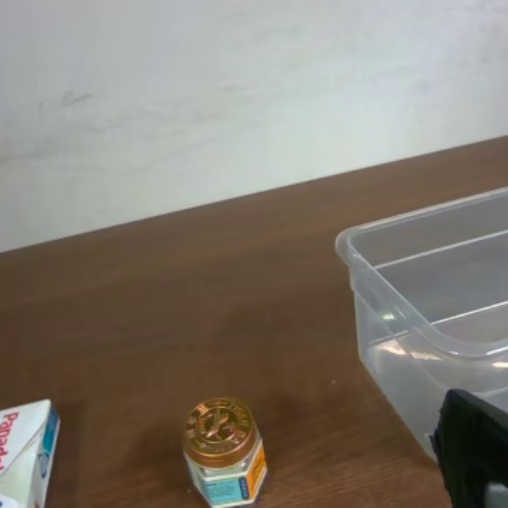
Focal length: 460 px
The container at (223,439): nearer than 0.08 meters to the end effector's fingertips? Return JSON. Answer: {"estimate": false}
